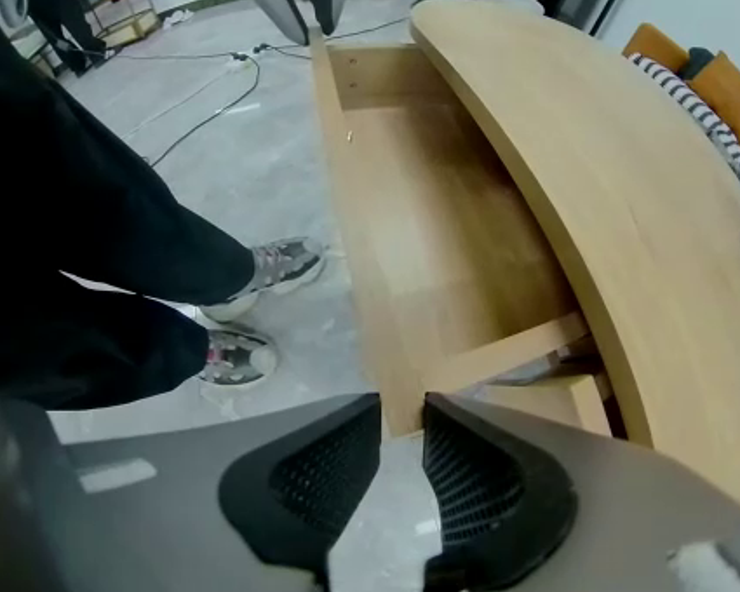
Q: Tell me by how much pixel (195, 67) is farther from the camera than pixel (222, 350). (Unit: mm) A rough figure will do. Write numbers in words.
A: Four hundred fifty-seven millimetres
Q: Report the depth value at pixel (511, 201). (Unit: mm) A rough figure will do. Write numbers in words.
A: Two hundred seven millimetres
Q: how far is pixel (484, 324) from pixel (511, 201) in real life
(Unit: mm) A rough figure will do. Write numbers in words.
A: One hundred twenty-one millimetres
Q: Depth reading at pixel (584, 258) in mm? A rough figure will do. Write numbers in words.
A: Ninety-six millimetres
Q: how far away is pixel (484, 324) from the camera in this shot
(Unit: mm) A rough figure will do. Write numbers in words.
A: One hundred seventy-four millimetres
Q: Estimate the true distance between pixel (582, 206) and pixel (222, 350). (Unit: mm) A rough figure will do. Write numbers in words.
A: Five hundred forty-three millimetres
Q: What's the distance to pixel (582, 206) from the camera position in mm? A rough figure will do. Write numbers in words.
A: One hundred six millimetres
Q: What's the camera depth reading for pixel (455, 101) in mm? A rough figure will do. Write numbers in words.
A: Two hundred sixty millimetres
